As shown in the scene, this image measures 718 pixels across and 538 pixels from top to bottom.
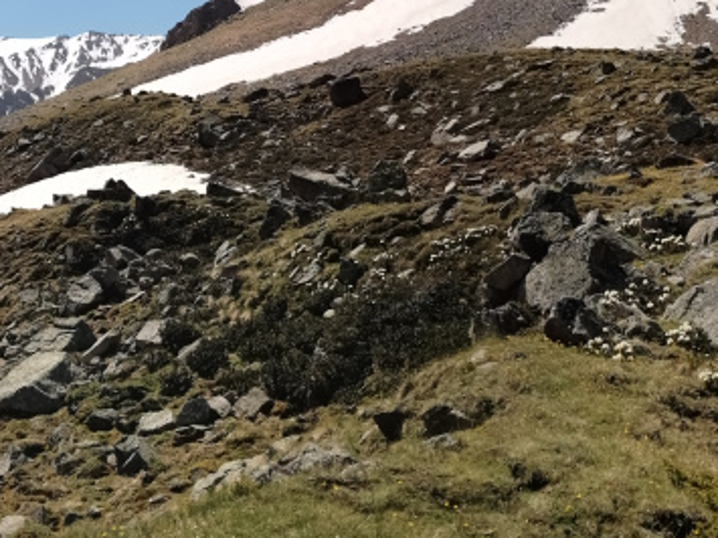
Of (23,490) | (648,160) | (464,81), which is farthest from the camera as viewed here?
(464,81)

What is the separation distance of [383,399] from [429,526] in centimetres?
634

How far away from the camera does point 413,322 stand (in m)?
24.9

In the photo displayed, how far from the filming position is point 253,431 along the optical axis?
22.2m

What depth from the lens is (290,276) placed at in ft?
97.3

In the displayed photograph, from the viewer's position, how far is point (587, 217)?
2808 centimetres

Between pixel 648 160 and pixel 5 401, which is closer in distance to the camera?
pixel 5 401

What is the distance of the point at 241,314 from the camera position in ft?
93.9

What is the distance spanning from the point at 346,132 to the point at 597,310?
118 ft

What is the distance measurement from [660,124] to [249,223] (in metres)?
18.2

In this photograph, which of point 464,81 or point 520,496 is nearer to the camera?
point 520,496

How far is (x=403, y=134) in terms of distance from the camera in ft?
181

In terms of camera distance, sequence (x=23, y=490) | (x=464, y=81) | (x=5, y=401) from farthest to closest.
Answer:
(x=464, y=81) > (x=5, y=401) > (x=23, y=490)

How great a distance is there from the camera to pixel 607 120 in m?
48.5

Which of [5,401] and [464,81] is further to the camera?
[464,81]

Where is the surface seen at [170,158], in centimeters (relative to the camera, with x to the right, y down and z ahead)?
(-934, -598, 6093)

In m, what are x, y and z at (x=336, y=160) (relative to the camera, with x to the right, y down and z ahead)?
(-0.68, -5.25, 54.16)

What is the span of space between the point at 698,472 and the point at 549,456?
2147 millimetres

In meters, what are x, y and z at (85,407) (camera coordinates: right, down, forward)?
(-5.59, 2.80, 25.72)

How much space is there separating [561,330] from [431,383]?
270cm

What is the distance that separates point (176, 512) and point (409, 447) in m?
3.66

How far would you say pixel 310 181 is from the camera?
134 ft

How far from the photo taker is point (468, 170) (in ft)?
154
